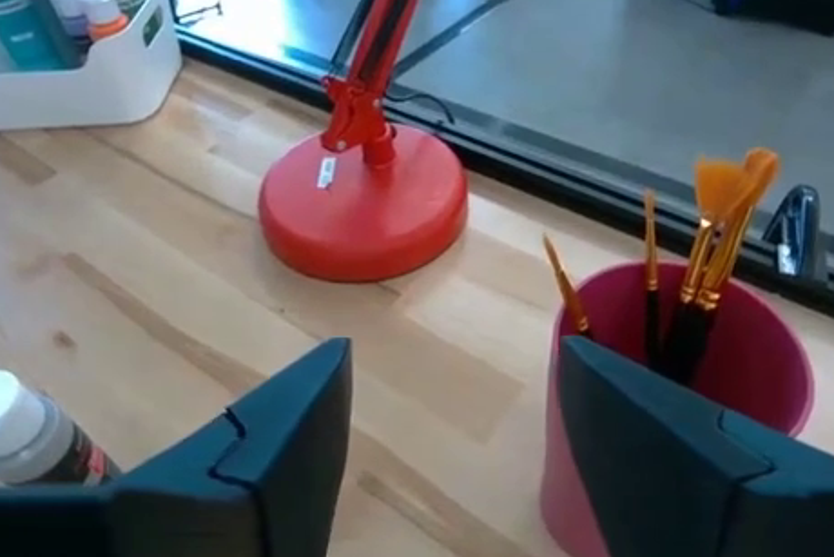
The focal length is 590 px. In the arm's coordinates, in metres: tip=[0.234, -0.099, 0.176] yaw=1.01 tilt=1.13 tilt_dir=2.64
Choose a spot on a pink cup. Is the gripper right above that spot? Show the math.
Pink cup: pixel (760, 361)
Going straight down, the gripper lands: below the image
Gap right in the image ≈ 0.095 m
Gap up in the image ≈ 0.049 m
Image right, in the arm's axes = (cos(yaw), sin(yaw)) = (cos(1.01), sin(1.01)) = (0.532, 0.847)
Image up, in the arm's axes = (-sin(yaw), cos(yaw)) = (-0.847, 0.532)
Move = gap right × image right + gap up × image up = 0.095 × (0.532, 0.847) + 0.049 × (-0.847, 0.532) = (0.009, 0.107) m
Goal = tip + move = (0.234, -0.099) + (0.009, 0.107) = (0.243, 0.008) m
Distance to move = √(0.009² + 0.107²) = 0.107 m
Lined up (within 0.02 m)? 0.107 ≥ 0.02, so no
